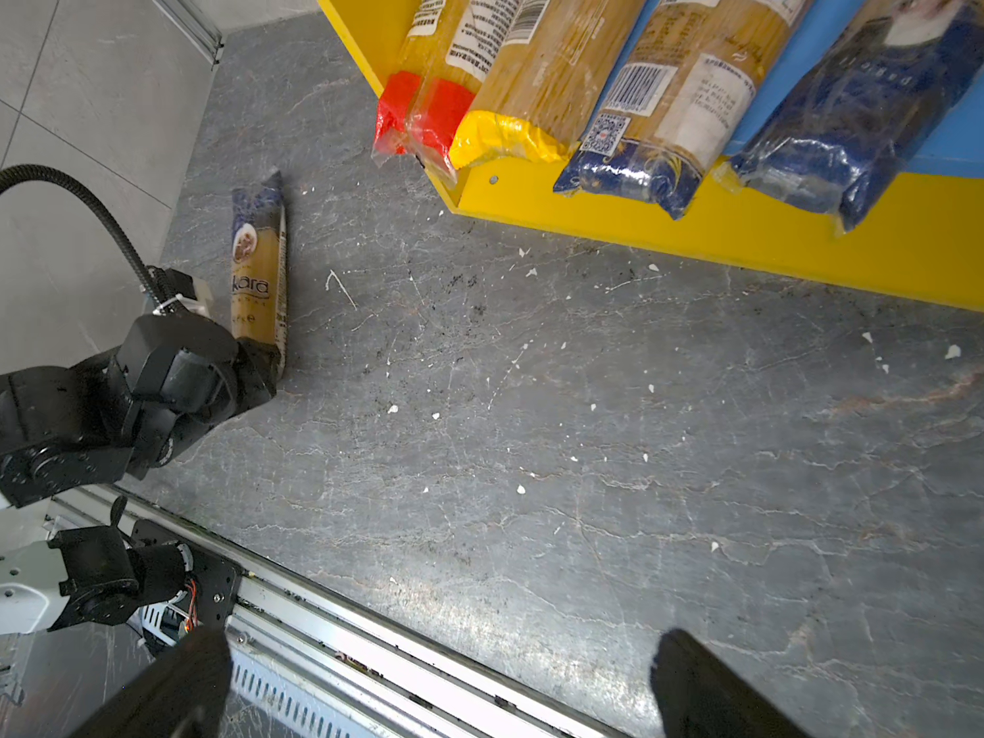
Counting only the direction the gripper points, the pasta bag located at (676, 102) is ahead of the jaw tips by nine inches.
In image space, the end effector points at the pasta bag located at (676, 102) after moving up.
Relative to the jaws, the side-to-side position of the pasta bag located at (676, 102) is five inches right.
